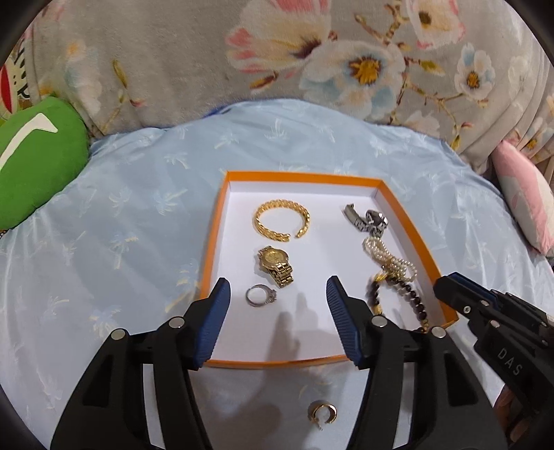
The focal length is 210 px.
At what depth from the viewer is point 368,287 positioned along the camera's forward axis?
17.9 centimetres

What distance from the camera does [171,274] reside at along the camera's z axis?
0.172m

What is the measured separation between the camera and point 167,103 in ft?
1.086

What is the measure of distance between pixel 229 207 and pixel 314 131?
0.676 ft

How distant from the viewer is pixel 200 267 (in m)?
0.182

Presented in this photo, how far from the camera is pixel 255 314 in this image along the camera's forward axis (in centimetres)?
15.5

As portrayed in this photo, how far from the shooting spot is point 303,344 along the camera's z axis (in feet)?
0.462

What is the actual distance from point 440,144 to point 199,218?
59.3cm

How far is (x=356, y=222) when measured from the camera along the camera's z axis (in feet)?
0.768

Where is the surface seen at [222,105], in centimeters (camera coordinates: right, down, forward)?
(-11.0, -23.8, 36.8)

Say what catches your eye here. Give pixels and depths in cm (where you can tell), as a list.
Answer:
- silver ring [259,295]
- green cushion [34,155]
- orange-rimmed white tray [221,194]: 21.6 cm
- gold watch [276,265]: 17.2 cm
- gold hoop earring [322,412]
- pearl strand [387,258]

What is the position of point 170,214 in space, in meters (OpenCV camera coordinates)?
(-0.122, -0.012, 0.223)

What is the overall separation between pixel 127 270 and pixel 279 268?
14.8 cm

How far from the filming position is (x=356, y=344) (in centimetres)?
6.9

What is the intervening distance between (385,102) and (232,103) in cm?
32.4

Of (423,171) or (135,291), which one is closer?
(135,291)

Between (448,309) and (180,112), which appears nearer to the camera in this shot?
(448,309)

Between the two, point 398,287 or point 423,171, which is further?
point 423,171
